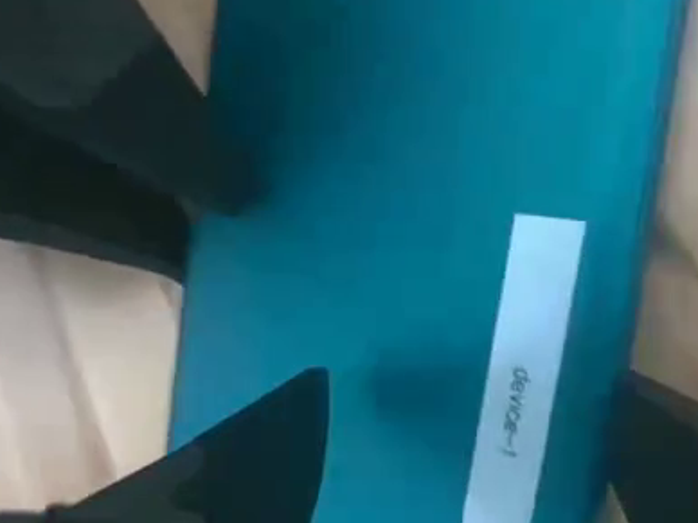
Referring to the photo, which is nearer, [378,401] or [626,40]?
[626,40]

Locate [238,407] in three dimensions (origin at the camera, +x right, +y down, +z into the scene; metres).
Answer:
(-0.026, 0.035, 0.141)

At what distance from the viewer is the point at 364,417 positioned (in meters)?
0.12

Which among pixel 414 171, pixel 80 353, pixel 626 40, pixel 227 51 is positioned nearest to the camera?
pixel 626 40

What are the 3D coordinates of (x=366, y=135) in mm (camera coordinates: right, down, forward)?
(4, -26, 121)

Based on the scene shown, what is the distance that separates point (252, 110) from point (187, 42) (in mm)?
30

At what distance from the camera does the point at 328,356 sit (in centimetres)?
12.5

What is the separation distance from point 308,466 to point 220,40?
104mm

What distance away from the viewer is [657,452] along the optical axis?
3.10 inches

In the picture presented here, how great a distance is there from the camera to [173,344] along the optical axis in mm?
164

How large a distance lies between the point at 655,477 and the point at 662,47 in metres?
0.07

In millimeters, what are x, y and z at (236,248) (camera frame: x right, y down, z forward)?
(-26, -3, 142)

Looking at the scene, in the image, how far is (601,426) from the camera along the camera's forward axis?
0.09m

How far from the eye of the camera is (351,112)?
123 millimetres

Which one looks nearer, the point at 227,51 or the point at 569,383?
the point at 569,383

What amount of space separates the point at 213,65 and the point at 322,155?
0.138 ft

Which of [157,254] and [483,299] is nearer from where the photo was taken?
[483,299]

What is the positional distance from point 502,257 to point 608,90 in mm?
33

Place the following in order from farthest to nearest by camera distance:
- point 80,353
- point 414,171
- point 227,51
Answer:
point 80,353 > point 227,51 > point 414,171

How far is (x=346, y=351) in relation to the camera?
0.12 meters

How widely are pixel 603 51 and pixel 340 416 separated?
85mm

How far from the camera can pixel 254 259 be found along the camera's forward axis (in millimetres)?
138

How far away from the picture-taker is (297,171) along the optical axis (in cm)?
13.1
